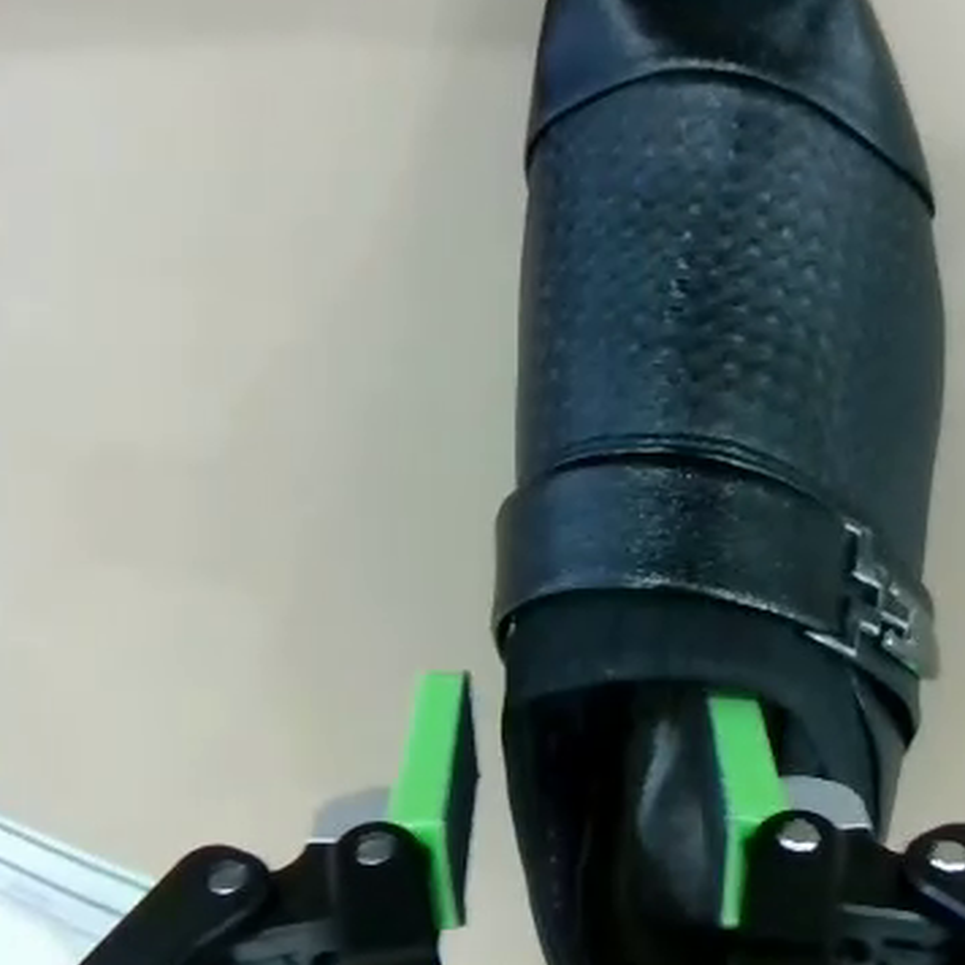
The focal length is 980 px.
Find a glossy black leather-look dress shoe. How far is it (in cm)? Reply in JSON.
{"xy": [730, 342], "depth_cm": 16.5}
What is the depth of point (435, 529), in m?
0.252
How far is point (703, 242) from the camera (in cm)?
16.9
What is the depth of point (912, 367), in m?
0.178
